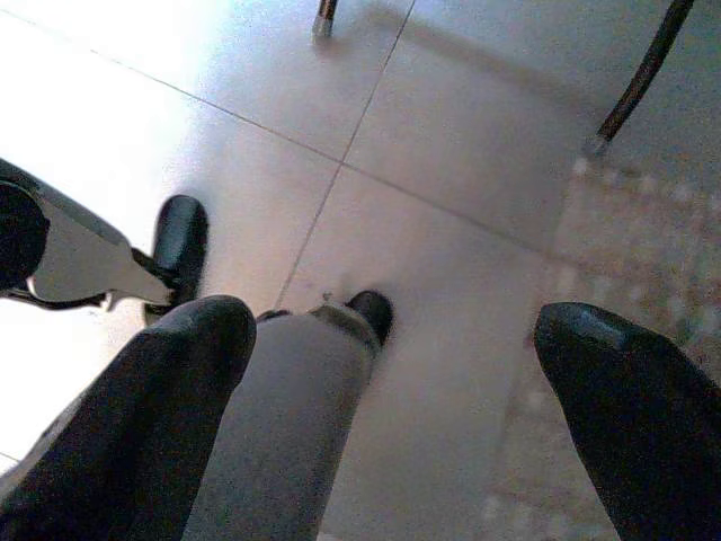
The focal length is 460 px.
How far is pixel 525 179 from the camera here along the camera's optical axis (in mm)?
612

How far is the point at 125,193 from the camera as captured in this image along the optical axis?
0.615 m

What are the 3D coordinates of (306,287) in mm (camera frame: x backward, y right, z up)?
(-614, -74, -29)

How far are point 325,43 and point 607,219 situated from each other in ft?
1.473

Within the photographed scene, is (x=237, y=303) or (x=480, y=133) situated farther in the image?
(x=480, y=133)

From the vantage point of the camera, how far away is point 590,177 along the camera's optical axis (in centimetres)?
61.2

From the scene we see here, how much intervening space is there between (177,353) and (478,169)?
1.932 ft

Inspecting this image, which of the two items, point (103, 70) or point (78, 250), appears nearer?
point (78, 250)

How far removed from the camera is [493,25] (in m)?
0.605

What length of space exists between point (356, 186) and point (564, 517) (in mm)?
532

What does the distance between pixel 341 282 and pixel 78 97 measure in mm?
439

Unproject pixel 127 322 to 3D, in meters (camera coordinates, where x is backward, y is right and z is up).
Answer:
(-0.617, -0.319, -0.077)

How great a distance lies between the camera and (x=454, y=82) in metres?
0.608

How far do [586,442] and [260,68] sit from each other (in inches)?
24.80

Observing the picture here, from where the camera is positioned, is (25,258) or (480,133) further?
(480,133)

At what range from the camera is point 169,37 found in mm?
610

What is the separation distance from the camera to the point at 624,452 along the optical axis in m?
0.073

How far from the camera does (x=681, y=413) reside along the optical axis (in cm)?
6.2

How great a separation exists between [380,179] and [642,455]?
0.563 metres

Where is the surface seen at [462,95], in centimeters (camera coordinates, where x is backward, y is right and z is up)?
(-60.8, 13.4, 22.9)

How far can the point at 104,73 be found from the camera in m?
0.613

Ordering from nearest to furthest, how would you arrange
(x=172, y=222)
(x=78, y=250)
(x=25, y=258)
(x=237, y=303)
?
(x=237, y=303) → (x=25, y=258) → (x=78, y=250) → (x=172, y=222)

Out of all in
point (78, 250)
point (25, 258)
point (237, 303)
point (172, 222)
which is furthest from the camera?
point (172, 222)
